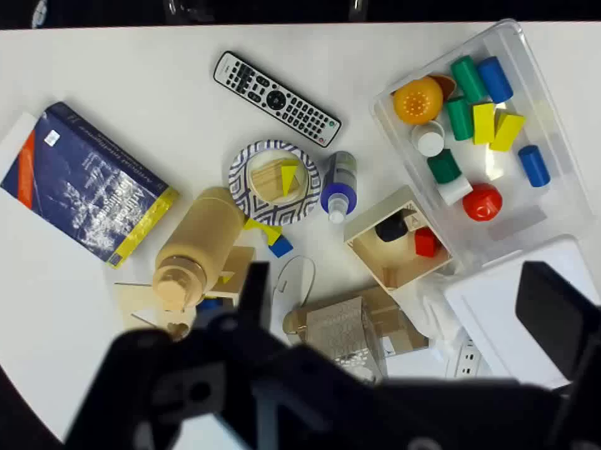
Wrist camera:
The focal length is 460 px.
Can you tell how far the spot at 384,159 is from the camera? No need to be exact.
around 739 mm

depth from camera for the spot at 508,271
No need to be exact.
around 704 mm

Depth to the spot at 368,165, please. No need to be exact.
around 746 mm

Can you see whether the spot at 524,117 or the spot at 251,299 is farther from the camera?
the spot at 524,117

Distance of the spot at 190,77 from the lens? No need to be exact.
around 710 mm

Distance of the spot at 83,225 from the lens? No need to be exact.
around 807 mm

